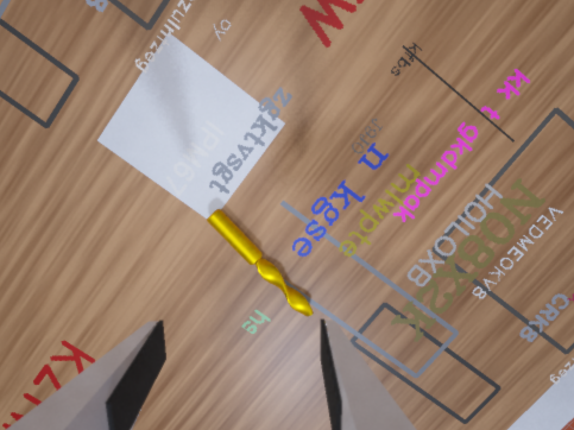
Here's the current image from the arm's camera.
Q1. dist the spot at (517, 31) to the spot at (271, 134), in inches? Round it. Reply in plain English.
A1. Straight-line distance, the spot at (517, 31) to the spot at (271, 134): 6 in.

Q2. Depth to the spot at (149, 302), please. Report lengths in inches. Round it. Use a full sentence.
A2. The range from the camera to the spot at (149, 302) is 8 in.

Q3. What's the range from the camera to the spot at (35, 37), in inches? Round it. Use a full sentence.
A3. Looking through the camera, the spot at (35, 37) is about 7 in away.

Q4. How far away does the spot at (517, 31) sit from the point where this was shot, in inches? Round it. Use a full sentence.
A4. The picture puts the spot at (517, 31) at a depth of 7 in.

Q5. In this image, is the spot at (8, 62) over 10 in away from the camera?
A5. no

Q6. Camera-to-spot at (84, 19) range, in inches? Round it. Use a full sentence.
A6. The camera is separated from the spot at (84, 19) by 7 in.

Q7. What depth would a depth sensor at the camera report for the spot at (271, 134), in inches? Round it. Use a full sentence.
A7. Along the camera's viewing axis, the spot at (271, 134) is 8 in out.

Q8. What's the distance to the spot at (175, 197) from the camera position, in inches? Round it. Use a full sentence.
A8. In this image, the depth of the spot at (175, 197) is roughly 8 in.

